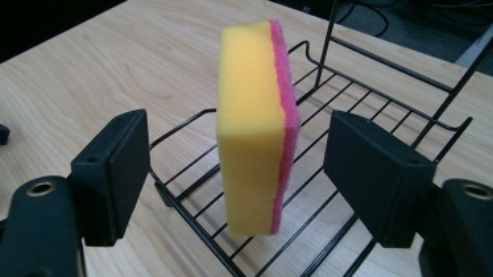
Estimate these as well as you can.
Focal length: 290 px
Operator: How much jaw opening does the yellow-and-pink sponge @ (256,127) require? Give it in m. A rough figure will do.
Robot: Around 0.03 m
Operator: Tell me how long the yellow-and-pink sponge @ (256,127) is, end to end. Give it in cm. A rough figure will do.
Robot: Around 12 cm
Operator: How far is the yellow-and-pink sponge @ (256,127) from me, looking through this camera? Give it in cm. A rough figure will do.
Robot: Around 10 cm
